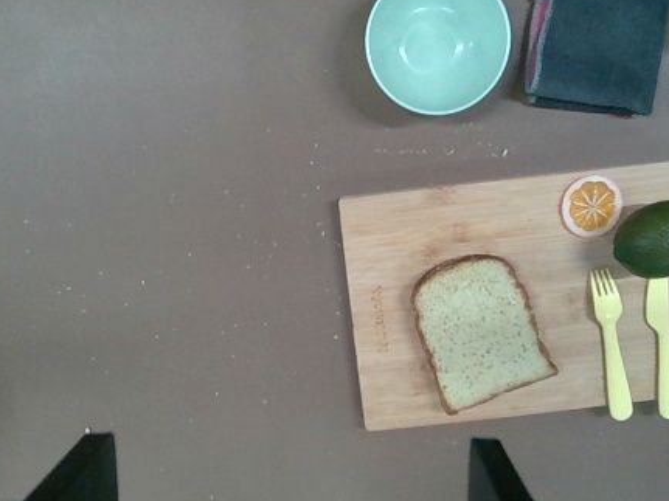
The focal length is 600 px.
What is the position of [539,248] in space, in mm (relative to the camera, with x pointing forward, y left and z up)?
(567, -194, 2)

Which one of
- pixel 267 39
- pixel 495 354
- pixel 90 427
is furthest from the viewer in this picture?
pixel 90 427

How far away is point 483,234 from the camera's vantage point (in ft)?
1.85

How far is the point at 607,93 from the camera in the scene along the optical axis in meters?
0.53

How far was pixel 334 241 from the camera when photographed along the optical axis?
0.58 meters

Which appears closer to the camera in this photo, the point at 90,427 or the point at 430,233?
the point at 430,233

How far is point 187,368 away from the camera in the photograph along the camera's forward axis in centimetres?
61.1

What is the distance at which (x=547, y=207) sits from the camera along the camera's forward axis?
1.832 feet

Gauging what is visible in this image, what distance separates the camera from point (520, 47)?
54.0cm

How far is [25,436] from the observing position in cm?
63.1

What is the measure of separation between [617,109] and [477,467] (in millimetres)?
491

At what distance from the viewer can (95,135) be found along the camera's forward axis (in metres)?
0.56

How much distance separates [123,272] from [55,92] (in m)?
0.18

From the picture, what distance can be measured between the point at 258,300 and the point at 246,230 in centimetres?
7.1

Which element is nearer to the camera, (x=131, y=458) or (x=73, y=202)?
(x=73, y=202)

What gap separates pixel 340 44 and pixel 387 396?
1.123 feet

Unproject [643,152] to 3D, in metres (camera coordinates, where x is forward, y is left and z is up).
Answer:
(0.559, -0.291, 0.092)

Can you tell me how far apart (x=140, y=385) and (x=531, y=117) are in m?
0.47

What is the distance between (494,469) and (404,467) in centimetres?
53.6

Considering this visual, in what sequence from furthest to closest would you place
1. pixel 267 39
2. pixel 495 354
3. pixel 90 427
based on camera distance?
pixel 90 427, pixel 495 354, pixel 267 39

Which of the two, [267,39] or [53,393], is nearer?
[267,39]

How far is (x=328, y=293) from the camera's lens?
1.945 feet

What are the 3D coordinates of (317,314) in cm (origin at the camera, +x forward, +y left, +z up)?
(59.7, 1.7, -6.3)
